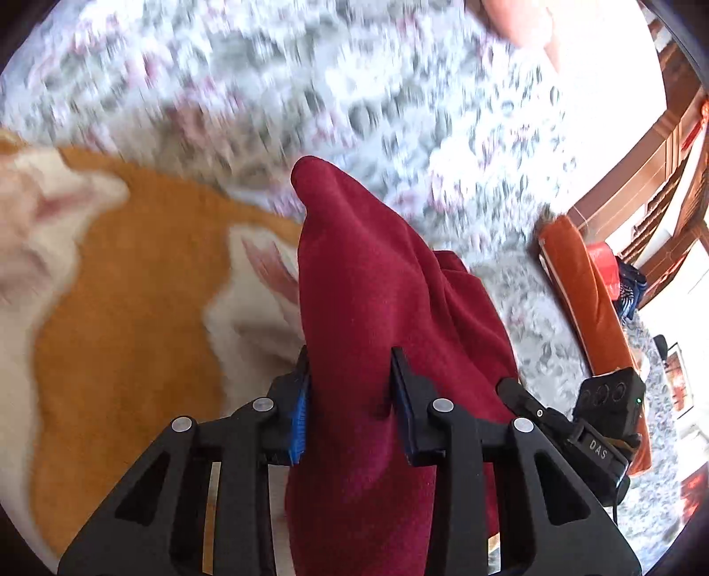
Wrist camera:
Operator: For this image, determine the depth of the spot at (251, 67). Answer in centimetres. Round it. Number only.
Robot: 22
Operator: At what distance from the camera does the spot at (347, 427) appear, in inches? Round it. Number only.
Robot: 4
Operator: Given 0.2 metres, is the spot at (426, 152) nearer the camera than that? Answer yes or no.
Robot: No
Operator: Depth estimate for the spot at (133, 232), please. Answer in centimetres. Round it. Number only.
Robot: 19
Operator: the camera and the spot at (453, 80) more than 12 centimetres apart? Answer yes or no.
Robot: Yes
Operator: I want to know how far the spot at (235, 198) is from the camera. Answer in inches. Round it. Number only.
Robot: 12
